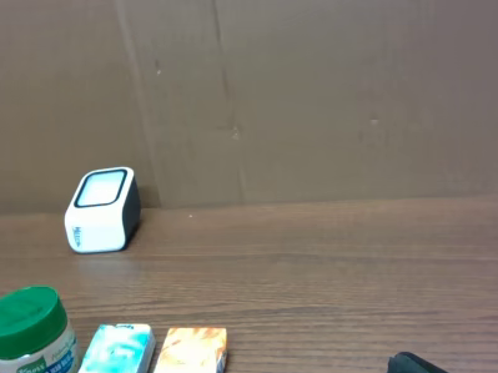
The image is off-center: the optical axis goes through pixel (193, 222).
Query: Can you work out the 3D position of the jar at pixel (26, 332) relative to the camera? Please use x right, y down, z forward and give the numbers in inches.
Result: (-5.0, 3.3, 12.1)
